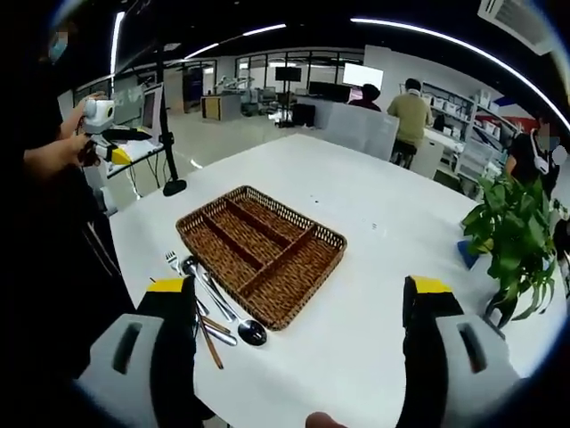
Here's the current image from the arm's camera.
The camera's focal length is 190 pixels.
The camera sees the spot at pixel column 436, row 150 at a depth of 82.9in.
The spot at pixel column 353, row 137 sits 43.9in from the camera.
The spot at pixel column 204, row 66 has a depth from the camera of 189.4in.
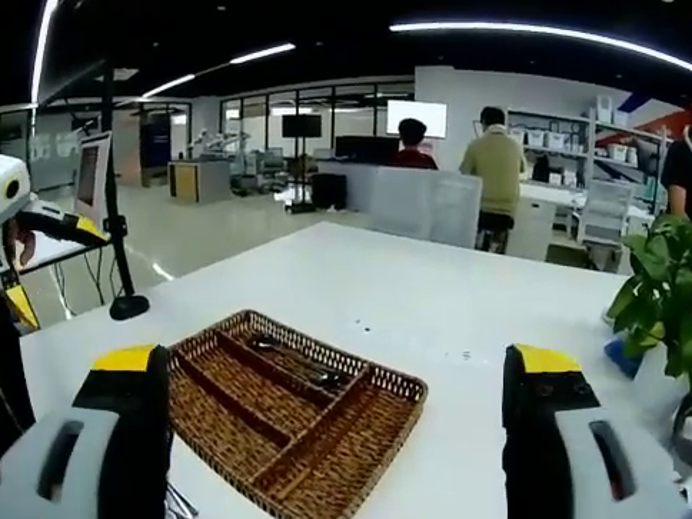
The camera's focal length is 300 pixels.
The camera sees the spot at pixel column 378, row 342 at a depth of 21.5in.
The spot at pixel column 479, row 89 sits 159.4in from the camera.
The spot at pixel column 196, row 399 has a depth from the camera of 14.6in.
